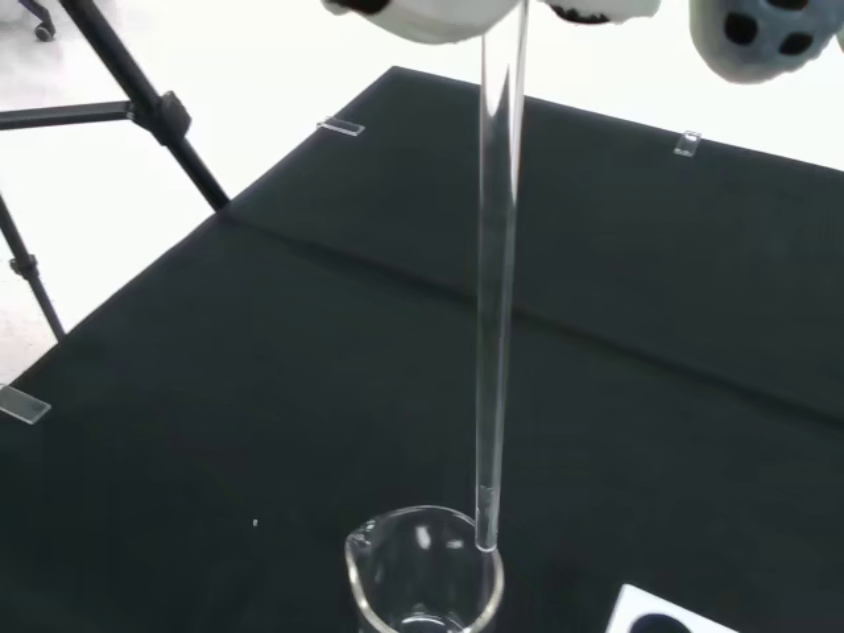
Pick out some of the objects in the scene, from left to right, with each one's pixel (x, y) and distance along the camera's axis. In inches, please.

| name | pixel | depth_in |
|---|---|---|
| clear plastic clip | [13, 402] | 21.8 |
| black tripod | [164, 116] | 26.8 |
| clear plastic clip | [352, 129] | 32.6 |
| clear glass beaker | [412, 570] | 15.8 |
| clear plastic clip | [689, 141] | 32.2 |

